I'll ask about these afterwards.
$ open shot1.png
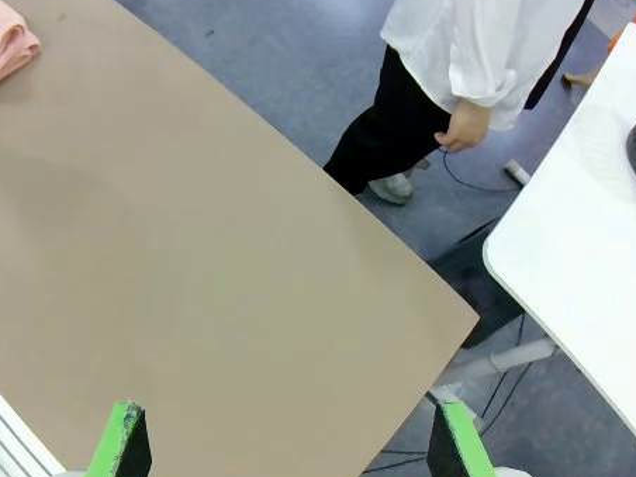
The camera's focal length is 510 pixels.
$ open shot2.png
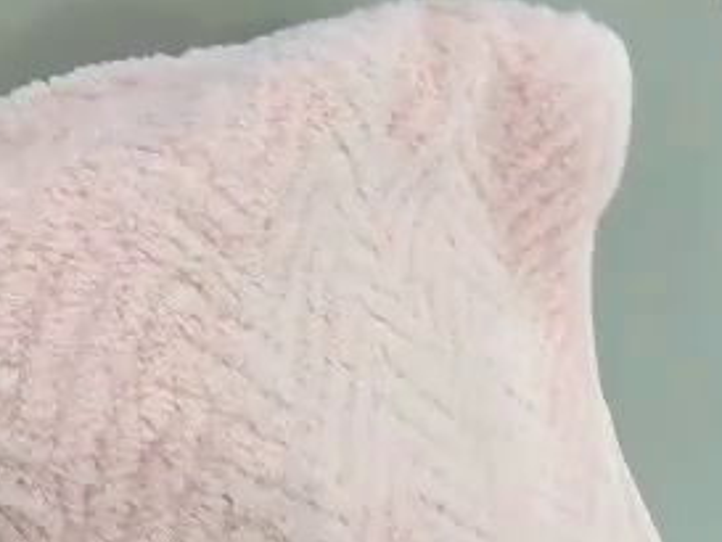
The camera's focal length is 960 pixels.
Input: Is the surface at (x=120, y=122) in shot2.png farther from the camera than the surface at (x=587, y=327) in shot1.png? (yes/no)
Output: no
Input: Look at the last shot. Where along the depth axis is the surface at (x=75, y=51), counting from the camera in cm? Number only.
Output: 22.3
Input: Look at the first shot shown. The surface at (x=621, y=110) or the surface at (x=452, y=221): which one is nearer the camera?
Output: surface at (x=621, y=110)
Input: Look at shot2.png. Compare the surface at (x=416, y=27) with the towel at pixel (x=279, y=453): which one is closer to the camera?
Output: towel at pixel (x=279, y=453)
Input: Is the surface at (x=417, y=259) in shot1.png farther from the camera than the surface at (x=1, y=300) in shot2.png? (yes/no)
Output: yes
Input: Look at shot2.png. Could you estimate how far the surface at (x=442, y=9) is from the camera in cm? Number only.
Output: 21.7
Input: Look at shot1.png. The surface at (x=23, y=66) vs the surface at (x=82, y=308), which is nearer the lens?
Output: surface at (x=82, y=308)
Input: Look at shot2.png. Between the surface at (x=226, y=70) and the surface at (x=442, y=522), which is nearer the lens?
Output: surface at (x=226, y=70)
